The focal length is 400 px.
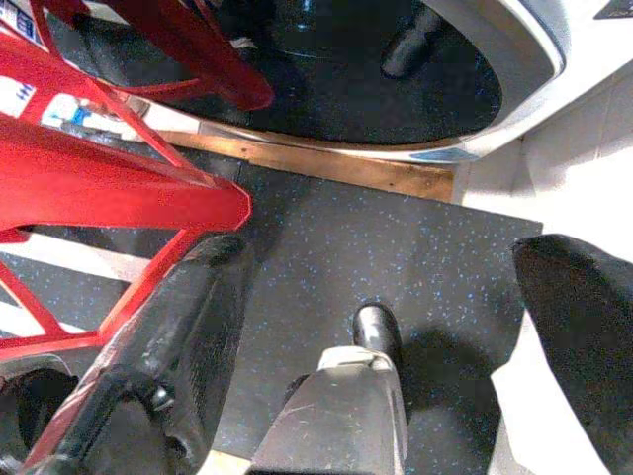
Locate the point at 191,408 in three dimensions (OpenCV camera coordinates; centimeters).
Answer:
(-2.0, 2.7, 6.2)

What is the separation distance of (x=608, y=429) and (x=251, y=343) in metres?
0.622

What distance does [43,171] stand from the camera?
30.6cm

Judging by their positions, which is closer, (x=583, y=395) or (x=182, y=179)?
(x=583, y=395)

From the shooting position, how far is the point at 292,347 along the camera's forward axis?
64.4 cm

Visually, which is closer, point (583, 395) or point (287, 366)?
point (583, 395)

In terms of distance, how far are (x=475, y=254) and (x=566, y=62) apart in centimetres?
41.5

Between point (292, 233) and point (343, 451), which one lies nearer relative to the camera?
point (343, 451)

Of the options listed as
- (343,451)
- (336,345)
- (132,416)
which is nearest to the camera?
(132,416)

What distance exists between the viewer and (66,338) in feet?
1.748

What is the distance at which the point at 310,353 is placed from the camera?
64.1 cm

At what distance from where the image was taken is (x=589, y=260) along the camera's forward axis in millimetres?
74

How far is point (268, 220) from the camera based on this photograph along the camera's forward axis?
25.82 inches

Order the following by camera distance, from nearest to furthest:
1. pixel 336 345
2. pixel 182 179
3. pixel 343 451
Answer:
pixel 343 451
pixel 182 179
pixel 336 345

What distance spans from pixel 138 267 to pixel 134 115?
0.246m

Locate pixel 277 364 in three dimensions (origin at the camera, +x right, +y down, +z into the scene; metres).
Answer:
(-0.065, 0.212, 0.647)

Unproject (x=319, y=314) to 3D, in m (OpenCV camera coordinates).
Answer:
(0.004, 0.129, 0.639)

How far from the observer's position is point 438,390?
2.010 ft

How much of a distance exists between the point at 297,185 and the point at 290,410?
480 millimetres

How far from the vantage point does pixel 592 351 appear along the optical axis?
7.2cm

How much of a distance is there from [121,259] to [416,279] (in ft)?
1.595

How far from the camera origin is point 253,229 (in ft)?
2.161

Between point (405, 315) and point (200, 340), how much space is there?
589 mm
